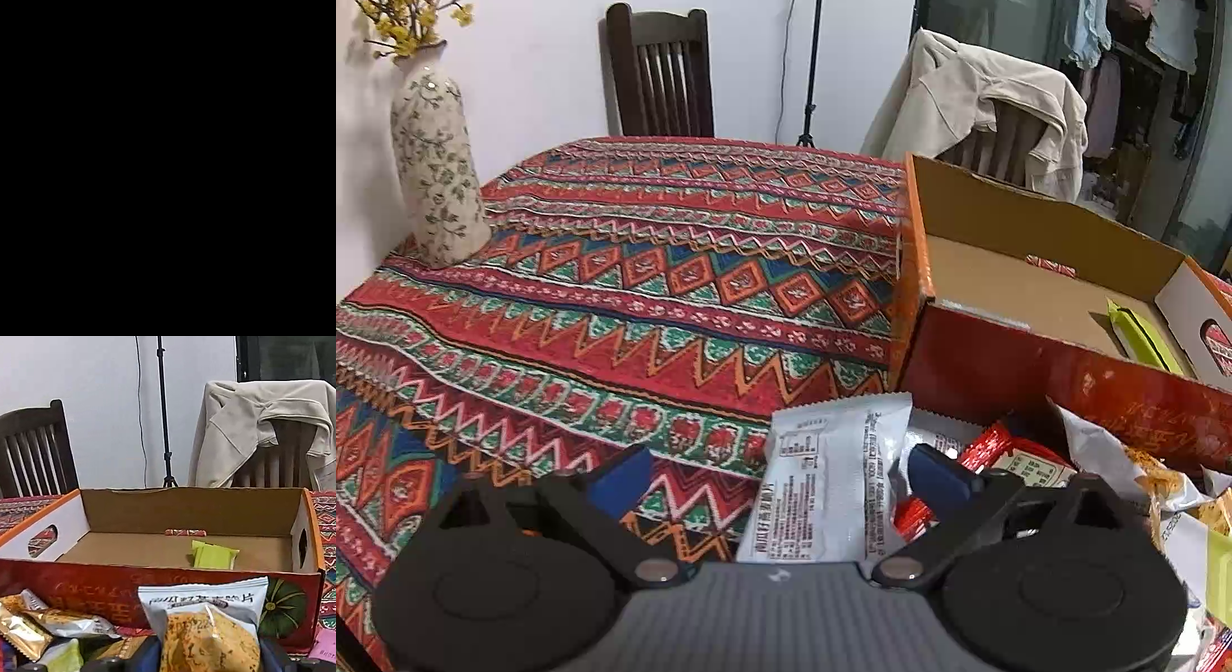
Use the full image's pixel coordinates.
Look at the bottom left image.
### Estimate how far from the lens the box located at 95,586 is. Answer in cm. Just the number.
28.3

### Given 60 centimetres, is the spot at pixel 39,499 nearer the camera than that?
nope

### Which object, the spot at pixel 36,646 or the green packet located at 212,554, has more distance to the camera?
green packet located at 212,554

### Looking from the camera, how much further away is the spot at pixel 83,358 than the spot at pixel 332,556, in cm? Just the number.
99.7

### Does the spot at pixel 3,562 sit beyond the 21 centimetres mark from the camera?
yep

